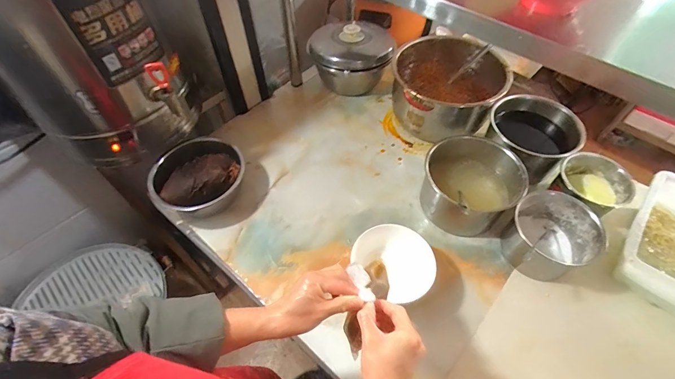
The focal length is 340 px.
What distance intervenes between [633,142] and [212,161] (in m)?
2.429

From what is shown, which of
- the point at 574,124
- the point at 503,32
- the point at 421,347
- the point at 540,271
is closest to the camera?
the point at 421,347

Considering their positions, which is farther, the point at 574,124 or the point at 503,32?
the point at 503,32

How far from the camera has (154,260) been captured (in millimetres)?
1164

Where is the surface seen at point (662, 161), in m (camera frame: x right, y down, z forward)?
(1.905, -0.164, 1.965)

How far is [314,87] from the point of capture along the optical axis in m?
1.071

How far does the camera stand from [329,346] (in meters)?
0.608

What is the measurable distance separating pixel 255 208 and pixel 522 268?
601 millimetres

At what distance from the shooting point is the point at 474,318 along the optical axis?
64.2 cm

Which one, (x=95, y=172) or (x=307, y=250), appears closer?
(x=307, y=250)

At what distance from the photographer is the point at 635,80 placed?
6.249ft

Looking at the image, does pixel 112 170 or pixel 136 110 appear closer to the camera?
pixel 136 110

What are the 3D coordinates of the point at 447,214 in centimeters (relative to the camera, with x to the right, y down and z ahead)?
(23.9, 5.4, 72.7)

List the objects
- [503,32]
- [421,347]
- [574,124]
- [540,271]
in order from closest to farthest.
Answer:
[421,347] < [540,271] < [574,124] < [503,32]

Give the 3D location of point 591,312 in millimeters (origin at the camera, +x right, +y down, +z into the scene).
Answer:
(497, 242, 657)

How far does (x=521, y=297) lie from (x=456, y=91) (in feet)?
1.750

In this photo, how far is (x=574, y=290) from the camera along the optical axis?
2.223 feet

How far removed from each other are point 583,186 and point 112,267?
55.85 inches

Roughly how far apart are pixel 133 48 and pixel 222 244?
1.376ft

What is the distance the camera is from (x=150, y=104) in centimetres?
69.2

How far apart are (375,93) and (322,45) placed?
21.5 centimetres

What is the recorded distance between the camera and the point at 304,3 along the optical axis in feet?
4.254

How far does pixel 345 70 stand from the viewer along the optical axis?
2.999 feet
